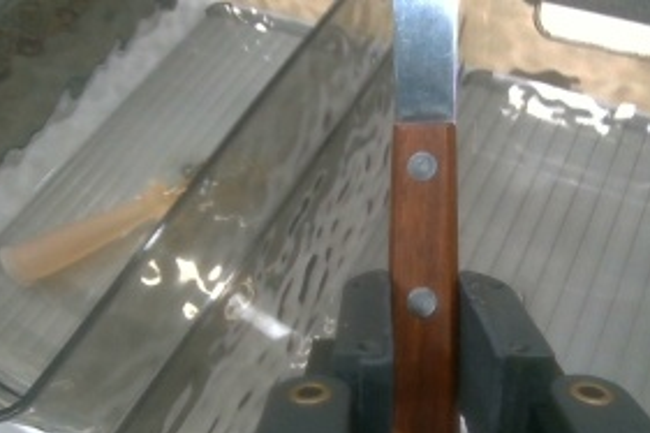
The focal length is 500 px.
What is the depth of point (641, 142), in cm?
24.8
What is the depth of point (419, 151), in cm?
8.9
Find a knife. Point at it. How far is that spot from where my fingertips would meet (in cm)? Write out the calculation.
Where the fingertips would meet: pixel (418, 316), depth ≈ 11.2 cm
Knife: pixel (422, 267), depth ≈ 8.8 cm
Forward = object depth - fingertip depth = 8.8 - 11.2 = -2.4 cm
Right of the fingertips ≈ -0.1 cm
Down from the fingertips ≈ -1.0 cm
Total distance = sqrt(forward^2 + right^2 + down^2) = sqrt((-2.4)^2 + (-0.1)^2 + (-1.0)^2) = 2.6 cm
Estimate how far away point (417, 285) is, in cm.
8.8
